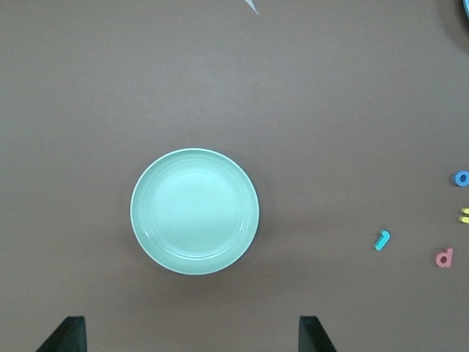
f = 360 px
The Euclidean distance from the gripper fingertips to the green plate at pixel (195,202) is 41.0cm.
